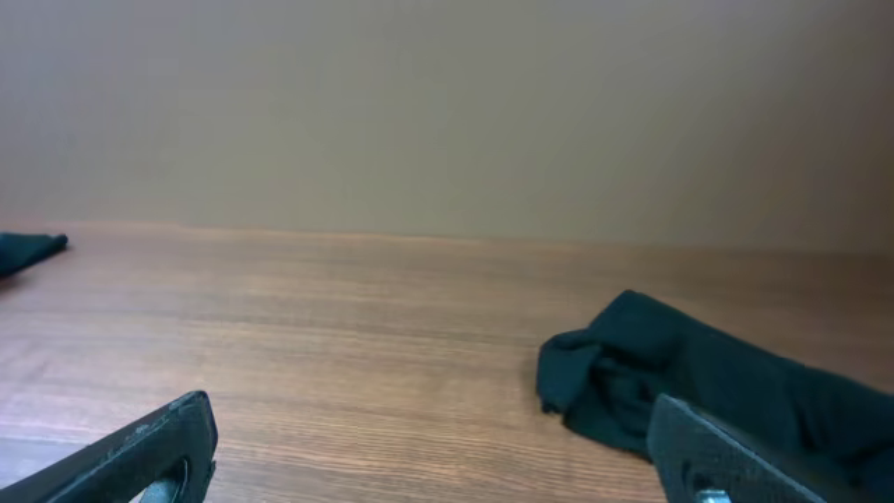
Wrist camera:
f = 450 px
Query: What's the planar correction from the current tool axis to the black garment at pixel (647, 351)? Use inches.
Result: 6.0 inches right, then 5.5 inches down
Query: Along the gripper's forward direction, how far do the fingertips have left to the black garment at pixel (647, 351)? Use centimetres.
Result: 20.7 centimetres
